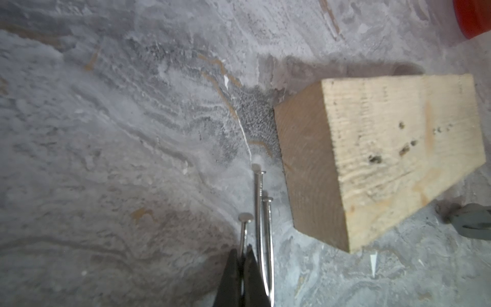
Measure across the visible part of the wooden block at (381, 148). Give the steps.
True size ≈ 7.6 cm
Edges: (370, 78), (394, 225)
Apparent size = √((394 − 370)² + (225 − 78)²) = 149 px
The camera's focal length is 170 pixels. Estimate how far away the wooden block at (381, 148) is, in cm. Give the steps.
Distance = focal length × true size ÷ apparent size = 170 × 7.6 ÷ 149 = 8.7 cm
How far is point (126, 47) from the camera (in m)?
0.081
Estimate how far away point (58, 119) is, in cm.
7.0
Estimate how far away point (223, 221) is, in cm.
9.6
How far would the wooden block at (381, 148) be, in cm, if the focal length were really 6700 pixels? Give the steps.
Distance = focal length × true size ÷ apparent size = 6700 × 7.6 ÷ 149 = 341.7 cm
